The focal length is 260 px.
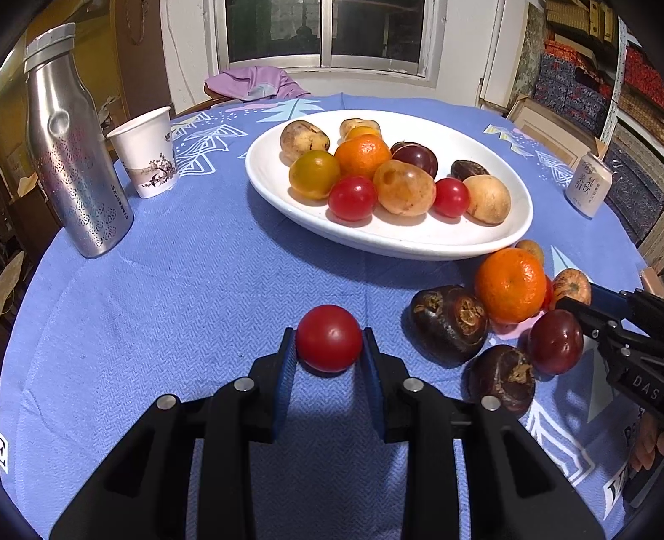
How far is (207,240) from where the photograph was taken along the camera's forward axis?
174 mm

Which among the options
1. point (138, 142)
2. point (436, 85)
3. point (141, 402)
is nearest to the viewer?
point (141, 402)

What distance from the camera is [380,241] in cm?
12.4

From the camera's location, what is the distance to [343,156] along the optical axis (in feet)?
0.59

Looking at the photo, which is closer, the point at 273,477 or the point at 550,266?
the point at 273,477

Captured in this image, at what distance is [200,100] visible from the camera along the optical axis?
0.98 meters

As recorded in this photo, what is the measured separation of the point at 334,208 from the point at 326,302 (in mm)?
61

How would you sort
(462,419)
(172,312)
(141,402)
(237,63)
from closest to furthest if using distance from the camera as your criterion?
(462,419)
(141,402)
(172,312)
(237,63)

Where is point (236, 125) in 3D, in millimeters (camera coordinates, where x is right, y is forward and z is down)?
(-145, 334, -222)

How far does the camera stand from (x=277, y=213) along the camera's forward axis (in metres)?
0.19

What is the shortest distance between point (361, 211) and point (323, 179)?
36 mm

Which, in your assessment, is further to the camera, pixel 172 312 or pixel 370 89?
pixel 370 89

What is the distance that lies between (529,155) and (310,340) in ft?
1.69

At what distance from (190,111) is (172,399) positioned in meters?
1.08

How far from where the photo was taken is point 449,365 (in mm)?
121

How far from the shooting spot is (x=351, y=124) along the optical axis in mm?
241

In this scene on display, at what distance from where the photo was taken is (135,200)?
0.21m

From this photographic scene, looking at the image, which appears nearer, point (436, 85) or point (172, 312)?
point (172, 312)

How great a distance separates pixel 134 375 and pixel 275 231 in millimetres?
134

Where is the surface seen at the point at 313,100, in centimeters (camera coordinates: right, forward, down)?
(-3.4, 40.6, -31.5)

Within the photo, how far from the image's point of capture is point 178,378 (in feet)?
0.36

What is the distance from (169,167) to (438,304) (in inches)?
10.60

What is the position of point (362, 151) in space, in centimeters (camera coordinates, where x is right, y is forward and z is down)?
(2.3, 17.7, -8.8)
